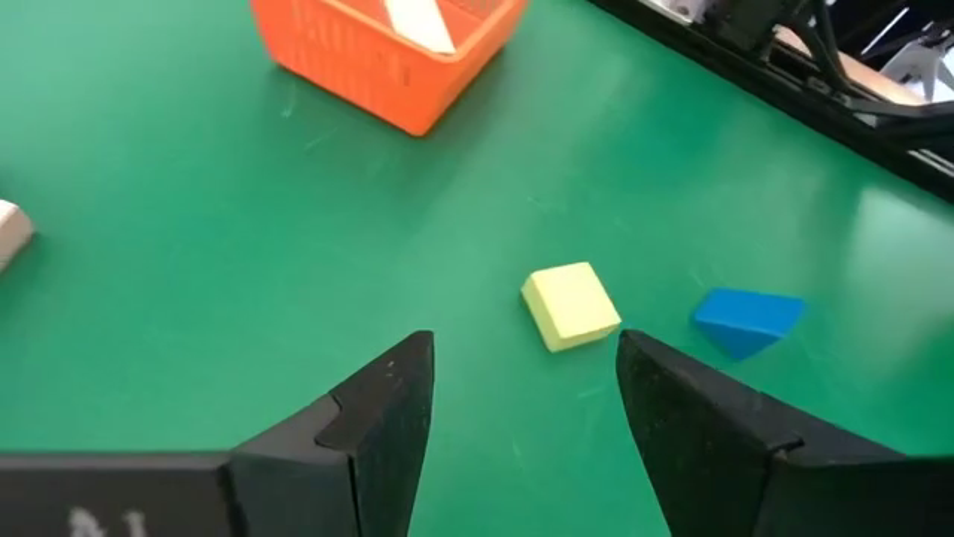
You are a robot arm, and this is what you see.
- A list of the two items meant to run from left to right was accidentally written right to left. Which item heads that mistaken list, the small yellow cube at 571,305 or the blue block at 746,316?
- The blue block.
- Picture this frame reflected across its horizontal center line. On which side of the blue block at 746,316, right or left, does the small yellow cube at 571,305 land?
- Left.
